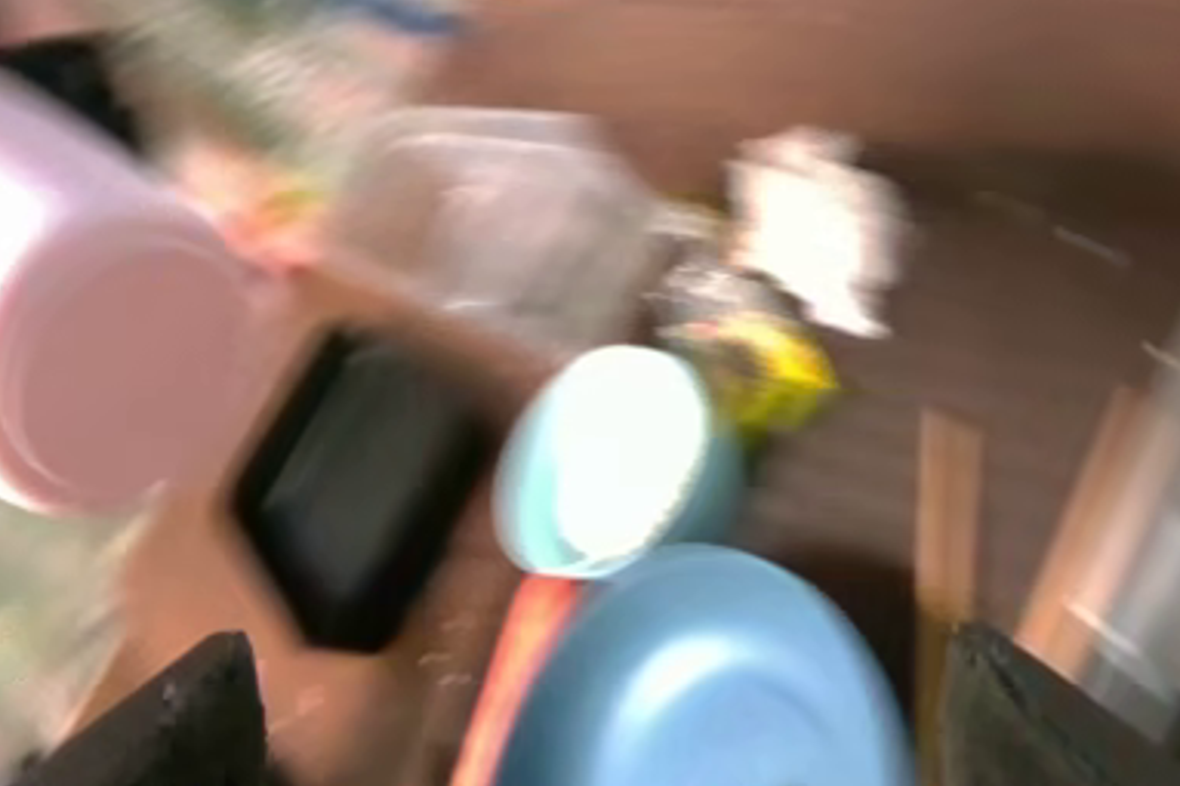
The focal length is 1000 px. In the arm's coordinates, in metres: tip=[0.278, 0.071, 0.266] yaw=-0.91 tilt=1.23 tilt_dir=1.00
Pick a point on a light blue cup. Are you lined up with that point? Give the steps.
Light blue cup: pixel (630, 386)
Going straight down, the gripper lands: below the image
Gap right in the image ~ -0.209 m
Gap up in the image ~ 0.266 m
Image right, in the arm's axes = (cos(yaw), sin(yaw)) = (cos(-0.91), sin(-0.91)) = (0.614, -0.790)
Image up, in the arm's axes = (-sin(yaw), cos(yaw)) = (0.790, 0.614)
Move = gap right * image right + gap up * image up = -0.209 * (0.614, -0.790) + 0.266 * (0.790, 0.614) = (0.082, 0.328) m
Target = tip + move = (0.278, 0.071) + (0.082, 0.328) = (0.360, 0.399) m
Distance to move = sqrt(0.082**2 + 0.328**2) = 0.338 m
Lined up (within 0.02 m)? 0.338 >= 0.02, so no
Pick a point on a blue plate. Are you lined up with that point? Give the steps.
Blue plate: pixel (713, 710)
Going straight down, the gripper lands: below the image
Gap right in the image ~ -0.193 m
Gap up in the image ~ 0.108 m
Image right, in the arm's axes = (cos(yaw), sin(yaw)) = (cos(-0.91), sin(-0.91)) = (0.614, -0.790)
Image up, in the arm's axes = (-sin(yaw), cos(yaw)) = (0.790, 0.614)
Move = gap right * image right + gap up * image up = -0.193 * (0.614, -0.790) + 0.108 * (0.790, 0.614) = (-0.033, 0.219) m
Target = tip + move = (0.278, 0.071) + (-0.033, 0.219) = (0.245, 0.290) m
Distance to move = sqrt((-0.033)**2 + 0.219**2) = 0.221 m
Lined up (within 0.02 m)? 0.221 >= 0.02, so no
